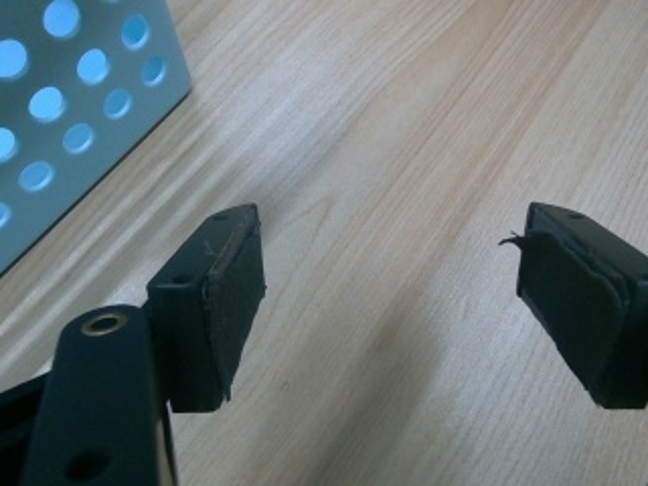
1. Is the spot at (316,189) nearer the camera than the spot at (624,264), or is it the reverse?
The spot at (624,264) is nearer.
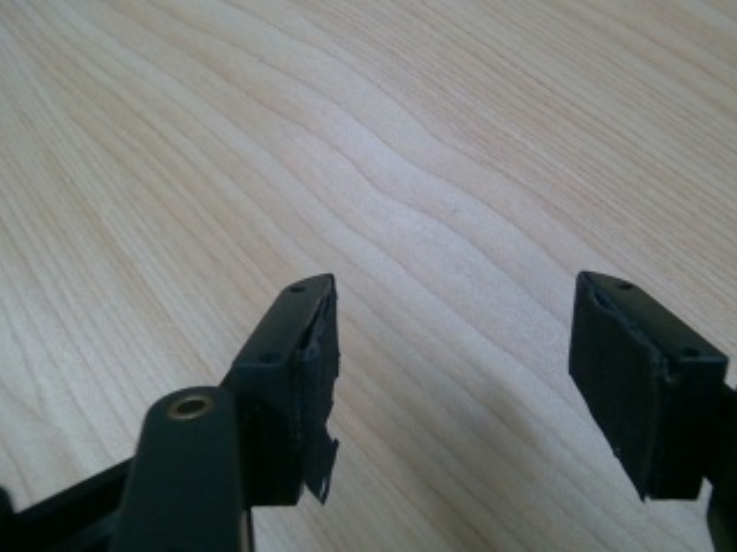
2. Is the spot at (14,139) nearer the camera than the spot at (553,286), or is it the reverse?
The spot at (553,286) is nearer.
